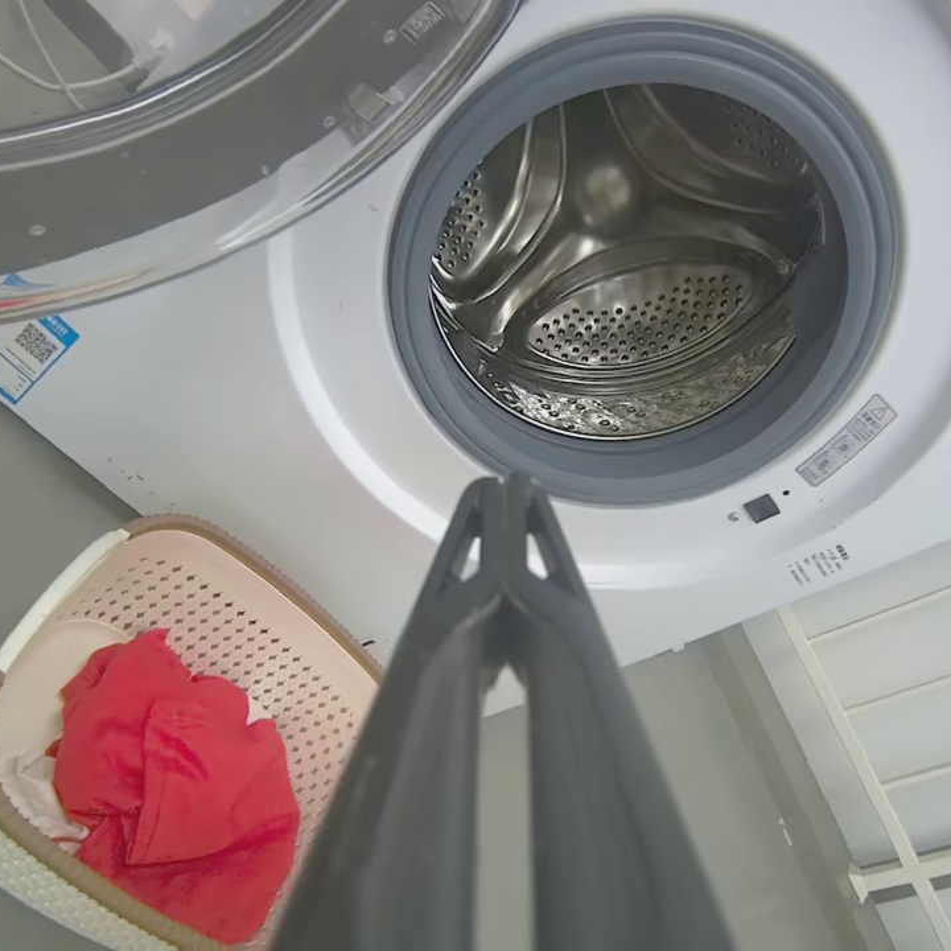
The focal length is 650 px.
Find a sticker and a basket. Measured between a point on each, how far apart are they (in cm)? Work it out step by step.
Sticker: at (873, 418), depth ≈ 48.2 cm
Basket: at (169, 576), depth ≈ 52.1 cm
Difference across the image ≈ 56.0 cm
Depth difference = 52.1 - 48.2 = 3.9 cm
Straight-line distance = sqrt(difference across the image^2 + depth difference^2) = sqrt(56.0^2 + 3.9^2) = 56.1 cm
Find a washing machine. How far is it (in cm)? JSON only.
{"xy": [921, 222], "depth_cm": 40.1}
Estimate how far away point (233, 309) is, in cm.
46.6
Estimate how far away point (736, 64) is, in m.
0.37
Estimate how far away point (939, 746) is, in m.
1.45
